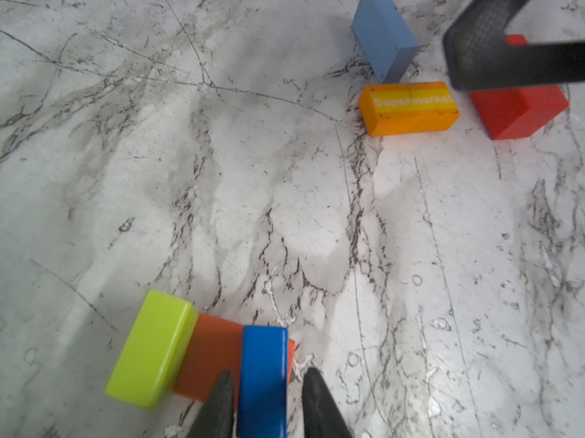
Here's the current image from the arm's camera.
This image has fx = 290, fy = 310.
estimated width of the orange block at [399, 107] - 1.2 in
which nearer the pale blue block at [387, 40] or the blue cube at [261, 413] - the blue cube
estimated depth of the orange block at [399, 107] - 7.2 in
